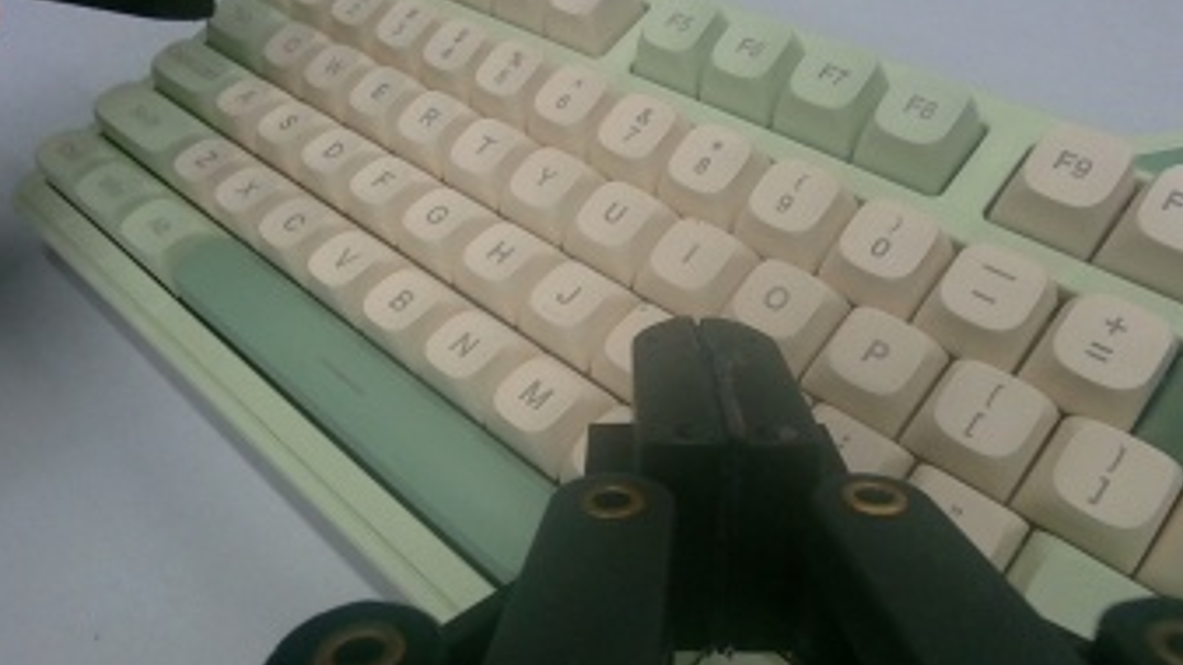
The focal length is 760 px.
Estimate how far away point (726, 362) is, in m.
0.094
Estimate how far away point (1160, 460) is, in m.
0.106
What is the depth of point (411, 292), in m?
0.148
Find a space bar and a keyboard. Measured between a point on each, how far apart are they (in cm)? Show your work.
Space bar: pixel (449, 470), depth: about 13.1 cm
Keyboard: pixel (456, 169), depth: about 16.4 cm
Offset in the image plane: about 6.2 cm
Depth offset = 16.4 - 13.1 = 3.3 cm
Straight-line distance = sqrt(offset in the image plane^2 + depth offset^2) = sqrt(6.2^2 + 3.3^2) = 7.0 cm
